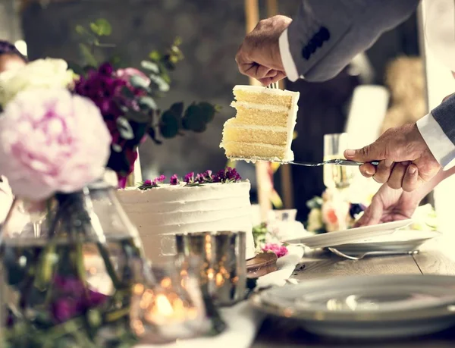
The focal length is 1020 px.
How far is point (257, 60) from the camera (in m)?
1.530
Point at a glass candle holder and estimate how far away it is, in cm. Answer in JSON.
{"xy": [170, 305], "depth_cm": 100.2}
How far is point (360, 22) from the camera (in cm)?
138.1
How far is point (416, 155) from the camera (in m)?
1.541
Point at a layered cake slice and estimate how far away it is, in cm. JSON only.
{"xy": [261, 124], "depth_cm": 152.9}
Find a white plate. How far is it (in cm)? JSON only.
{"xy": [348, 234], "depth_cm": 154.1}
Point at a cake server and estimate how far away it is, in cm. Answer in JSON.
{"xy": [331, 163], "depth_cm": 149.6}
